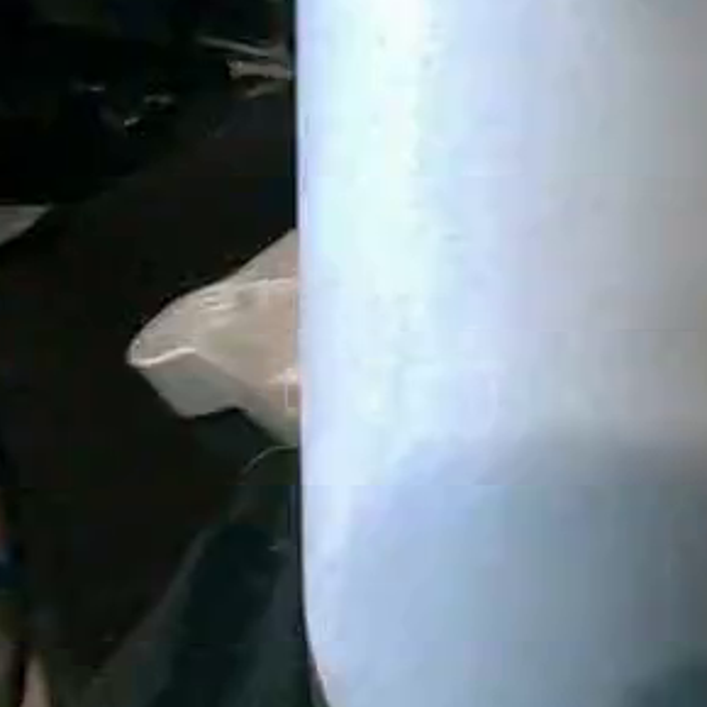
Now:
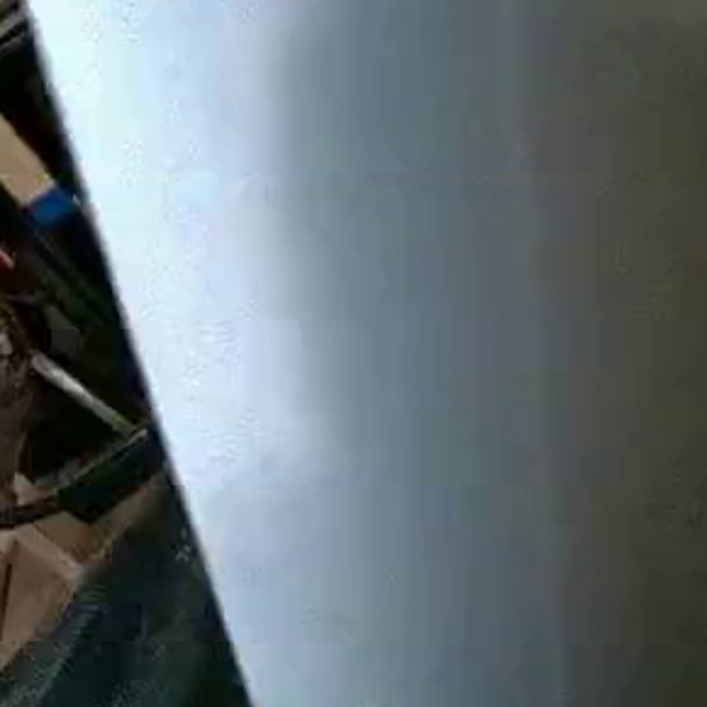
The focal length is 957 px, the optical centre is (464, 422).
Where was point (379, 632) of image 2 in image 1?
out of view
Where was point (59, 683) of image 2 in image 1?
on the gripper
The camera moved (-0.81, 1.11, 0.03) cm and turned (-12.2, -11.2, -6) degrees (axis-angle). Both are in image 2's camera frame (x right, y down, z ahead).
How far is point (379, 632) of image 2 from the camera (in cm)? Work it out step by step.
Match in image 1: out of view, so can't triangulate
Depth by eye ≈ 6.1 cm
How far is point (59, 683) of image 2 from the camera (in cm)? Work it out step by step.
Match in image 1: it moves with the camera, so can't triangulate
Depth by eye ≈ 6.5 cm
